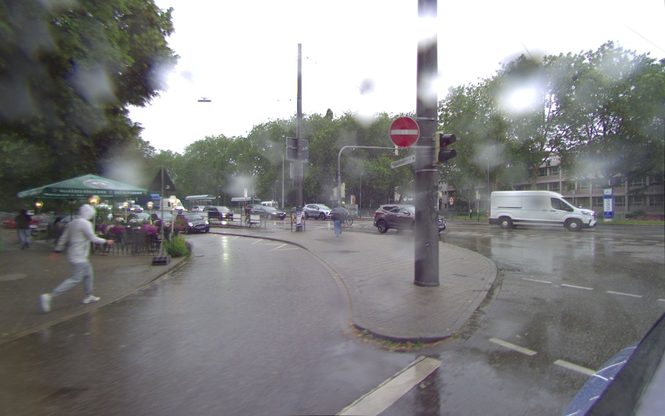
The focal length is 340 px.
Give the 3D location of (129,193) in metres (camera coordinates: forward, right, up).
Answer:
(16.24, -9.39, 0.47)

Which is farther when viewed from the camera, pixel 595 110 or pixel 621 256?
pixel 595 110

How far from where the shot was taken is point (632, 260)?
369 inches

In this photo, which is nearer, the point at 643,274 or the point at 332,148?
the point at 643,274

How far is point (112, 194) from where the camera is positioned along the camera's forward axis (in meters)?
15.7

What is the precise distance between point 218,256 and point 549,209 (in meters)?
19.6

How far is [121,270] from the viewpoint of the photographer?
30.6 feet

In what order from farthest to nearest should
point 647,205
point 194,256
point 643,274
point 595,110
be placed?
point 647,205
point 595,110
point 194,256
point 643,274

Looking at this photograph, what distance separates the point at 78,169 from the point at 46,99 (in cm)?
3152

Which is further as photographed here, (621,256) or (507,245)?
(507,245)

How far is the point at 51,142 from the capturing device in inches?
369

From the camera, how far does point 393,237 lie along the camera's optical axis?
1697cm

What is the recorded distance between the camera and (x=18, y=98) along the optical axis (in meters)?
8.90

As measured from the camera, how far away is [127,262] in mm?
10737

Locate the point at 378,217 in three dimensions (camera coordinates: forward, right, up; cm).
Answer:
(2144, 314, -79)

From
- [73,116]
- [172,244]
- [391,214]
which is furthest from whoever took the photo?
[391,214]

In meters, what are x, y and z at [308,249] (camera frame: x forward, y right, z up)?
(13.45, -0.78, -1.70)

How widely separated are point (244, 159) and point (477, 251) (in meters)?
73.6

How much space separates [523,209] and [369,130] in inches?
767

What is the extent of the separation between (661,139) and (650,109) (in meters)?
6.35

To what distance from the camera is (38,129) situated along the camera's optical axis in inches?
401

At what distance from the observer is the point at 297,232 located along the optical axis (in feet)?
70.2

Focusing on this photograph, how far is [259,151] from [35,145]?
70.0 m
